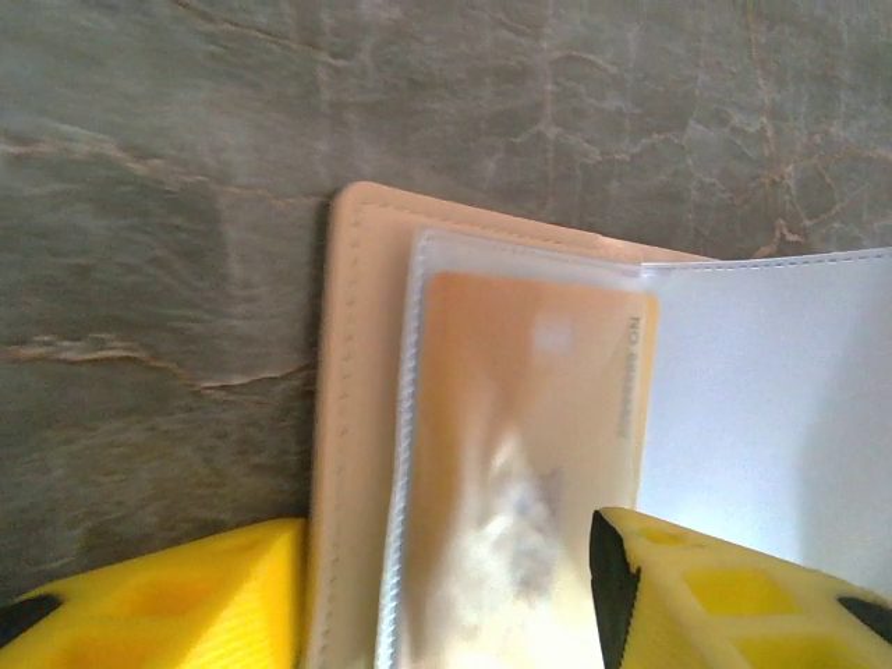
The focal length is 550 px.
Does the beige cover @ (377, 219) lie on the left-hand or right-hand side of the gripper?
left

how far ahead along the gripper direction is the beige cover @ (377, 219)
about 2.1 cm

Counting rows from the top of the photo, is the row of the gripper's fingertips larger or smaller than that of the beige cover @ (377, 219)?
larger

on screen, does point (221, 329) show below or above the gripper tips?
above

